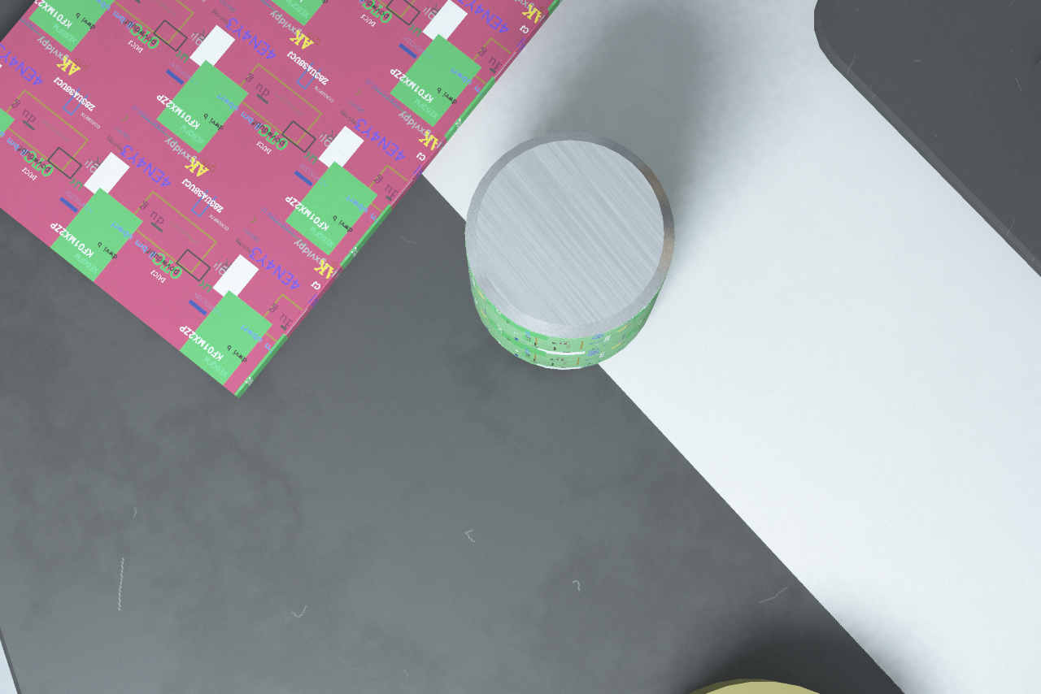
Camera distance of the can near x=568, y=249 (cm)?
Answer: 82.4
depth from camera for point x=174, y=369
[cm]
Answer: 93.2
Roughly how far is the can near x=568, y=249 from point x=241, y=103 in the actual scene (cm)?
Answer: 17.7
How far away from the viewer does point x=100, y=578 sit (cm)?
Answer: 92.2
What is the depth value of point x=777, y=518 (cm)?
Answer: 92.3
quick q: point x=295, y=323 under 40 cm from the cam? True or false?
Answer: false
